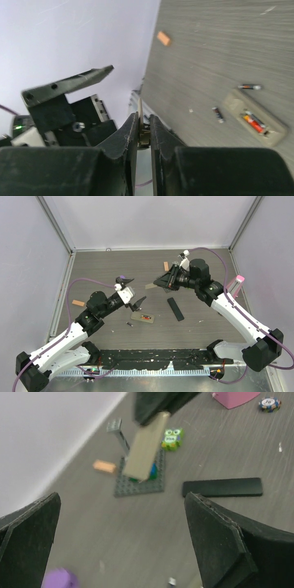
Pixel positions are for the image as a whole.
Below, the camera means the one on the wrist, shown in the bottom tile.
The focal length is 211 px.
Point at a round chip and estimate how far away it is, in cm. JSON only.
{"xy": [268, 403], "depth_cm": 50.3}
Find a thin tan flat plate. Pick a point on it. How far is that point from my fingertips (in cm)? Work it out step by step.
Where the fingertips would meet: at (125, 497), depth ≈ 14.9 cm
Thin tan flat plate: at (145, 447), depth ≈ 16.5 cm
Ahead = object depth - fingertip depth = 16.5 - 14.9 = 1.6 cm
Right of the fingertips ≈ 1.5 cm
Down from the fingertips ≈ -3.8 cm
Distance = sqrt(ahead^2 + right^2 + down^2) = sqrt(1.6^2 + 1.5^2 + (-3.8)^2) = 4.4 cm
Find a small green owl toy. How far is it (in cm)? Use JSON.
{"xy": [172, 438], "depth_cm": 55.4}
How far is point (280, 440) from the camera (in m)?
0.449
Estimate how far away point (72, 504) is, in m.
0.575
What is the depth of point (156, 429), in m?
0.164
